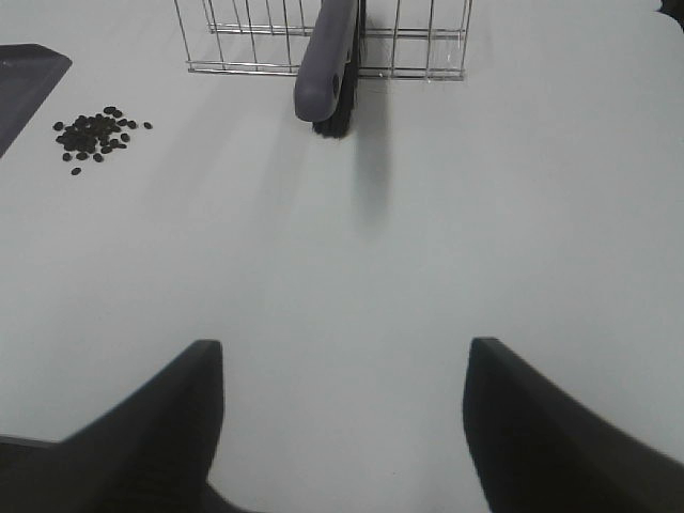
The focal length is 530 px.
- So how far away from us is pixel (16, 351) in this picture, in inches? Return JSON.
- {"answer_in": 15.1}
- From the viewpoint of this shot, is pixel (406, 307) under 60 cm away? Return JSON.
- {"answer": true}
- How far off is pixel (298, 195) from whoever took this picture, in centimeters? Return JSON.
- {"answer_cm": 47.1}
